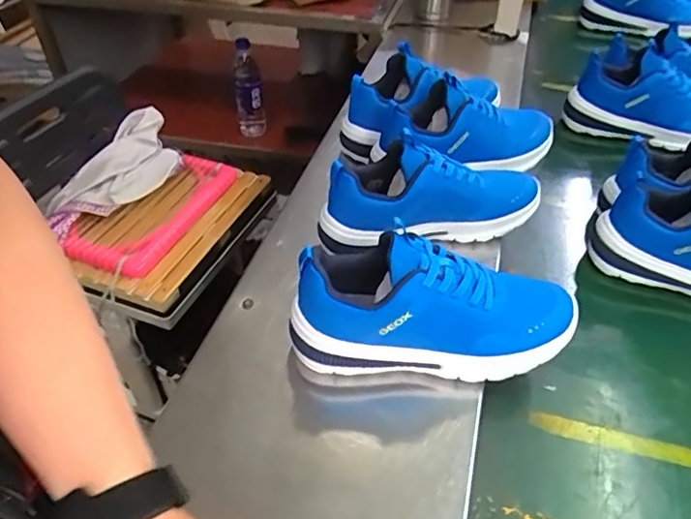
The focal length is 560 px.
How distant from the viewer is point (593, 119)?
86.5 cm

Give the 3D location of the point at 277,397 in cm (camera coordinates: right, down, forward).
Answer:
(-6.0, 12.1, 49.5)

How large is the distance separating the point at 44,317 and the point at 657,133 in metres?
0.874

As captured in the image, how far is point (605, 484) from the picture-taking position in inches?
18.36

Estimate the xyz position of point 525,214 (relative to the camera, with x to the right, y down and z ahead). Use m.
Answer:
(0.209, -0.052, 0.657)

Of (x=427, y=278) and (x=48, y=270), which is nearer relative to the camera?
(x=48, y=270)

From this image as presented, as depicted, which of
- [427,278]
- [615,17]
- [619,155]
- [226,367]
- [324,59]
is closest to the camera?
[427,278]

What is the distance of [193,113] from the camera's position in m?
1.471

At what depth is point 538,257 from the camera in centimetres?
67.6

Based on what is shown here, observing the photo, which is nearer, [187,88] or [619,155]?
[619,155]

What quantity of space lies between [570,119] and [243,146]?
30.91 inches

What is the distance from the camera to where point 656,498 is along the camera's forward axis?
45.8 cm

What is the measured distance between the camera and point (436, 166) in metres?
0.568

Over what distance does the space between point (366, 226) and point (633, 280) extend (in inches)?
12.75

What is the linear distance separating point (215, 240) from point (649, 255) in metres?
0.677

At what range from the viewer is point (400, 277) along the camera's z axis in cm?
45.5

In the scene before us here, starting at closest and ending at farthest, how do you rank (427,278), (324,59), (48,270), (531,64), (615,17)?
(48,270), (427,278), (531,64), (615,17), (324,59)

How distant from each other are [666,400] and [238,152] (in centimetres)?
109.6

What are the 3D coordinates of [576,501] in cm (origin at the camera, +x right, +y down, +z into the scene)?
(18.8, 19.6, 45.9)

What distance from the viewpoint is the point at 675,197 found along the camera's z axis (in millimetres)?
665

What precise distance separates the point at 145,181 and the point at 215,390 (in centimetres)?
68.0

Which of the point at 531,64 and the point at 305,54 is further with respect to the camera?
the point at 305,54

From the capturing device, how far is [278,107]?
5.333 ft
